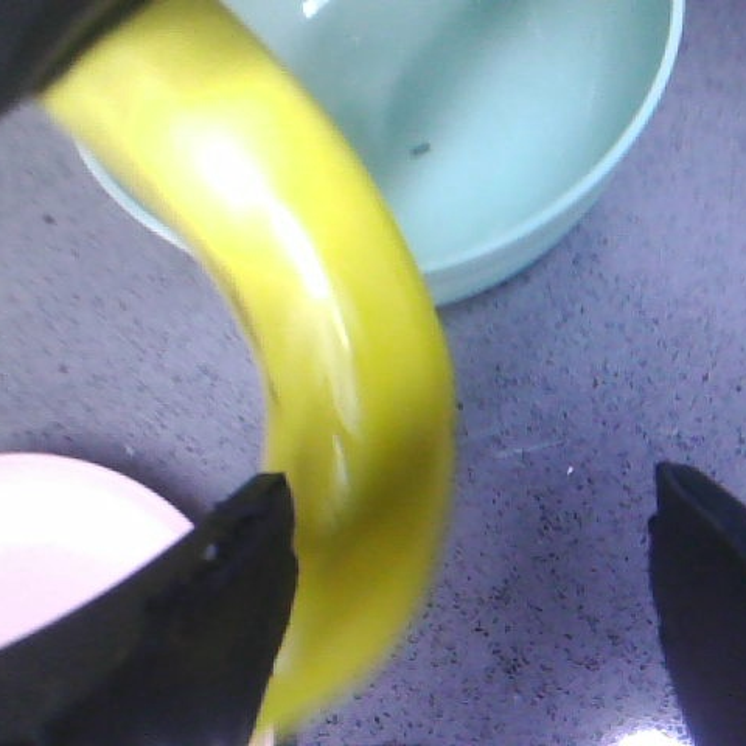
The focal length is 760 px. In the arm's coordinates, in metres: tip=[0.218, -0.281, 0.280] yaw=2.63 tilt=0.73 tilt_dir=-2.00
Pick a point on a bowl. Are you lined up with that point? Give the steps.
Bowl: at (499, 140)
Where the gripper would land, going straight down: (483, 604)
Offset right in the picture: about 0.004 m
Offset up in the picture: about 0.182 m
Picture right, in the arm's axes = (cos(yaw), sin(yaw)) = (cos(2.63), sin(2.63)) = (-0.872, 0.490)
Picture up, in the arm's axes = (-sin(yaw), cos(yaw)) = (-0.490, -0.872)
Move = offset right * picture right + offset up * picture up = 0.004 * (-0.872, 0.490) + 0.182 * (-0.490, -0.872) = (-0.093, -0.157) m
Target = tip + move = (0.218, -0.281) + (-0.093, -0.157) = (0.125, -0.438) m
Distance to move = sqrt((-0.093)^2 + (-0.157)^2) = 0.182 m
Lined up (within 0.02 m)? 0.182 >= 0.02, so no
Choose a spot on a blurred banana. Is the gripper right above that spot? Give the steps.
Blurred banana: at (314, 358)
Where the gripper would land, going straight down: (483, 604)
Offset right in the picture: about -0.025 m
Offset up in the picture: about 0.031 m
Picture right, in the arm's axes = (cos(yaw), sin(yaw)) = (cos(2.63), sin(2.63)) = (-0.872, 0.490)
Picture up, in the arm's axes = (-sin(yaw), cos(yaw)) = (-0.490, -0.872)
Move = offset right * picture right + offset up * picture up = -0.025 * (-0.872, 0.490) + 0.031 * (-0.490, -0.872) = (0.007, -0.039) m
Target = tip + move = (0.218, -0.281) + (0.007, -0.039) = (0.225, -0.320) m
Distance to move = sqrt(0.007^2 + (-0.039)^2) = 0.040 m
Lined up (within 0.02 m)? 0.040 >= 0.02, so no
